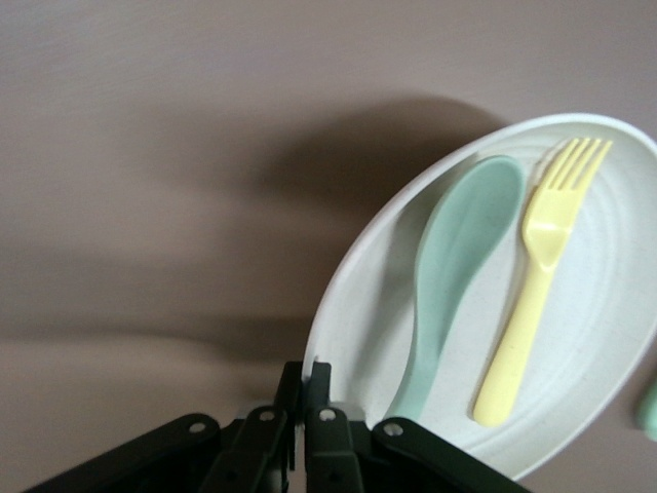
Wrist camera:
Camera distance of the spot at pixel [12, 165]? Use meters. About 0.146 meters.
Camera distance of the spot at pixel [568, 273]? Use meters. About 0.205 meters.
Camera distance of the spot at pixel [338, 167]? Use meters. About 0.178 meters.
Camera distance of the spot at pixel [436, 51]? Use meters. About 0.170 meters.
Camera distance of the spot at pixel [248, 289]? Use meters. About 0.188 meters.
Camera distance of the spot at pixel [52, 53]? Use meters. About 0.137 meters.
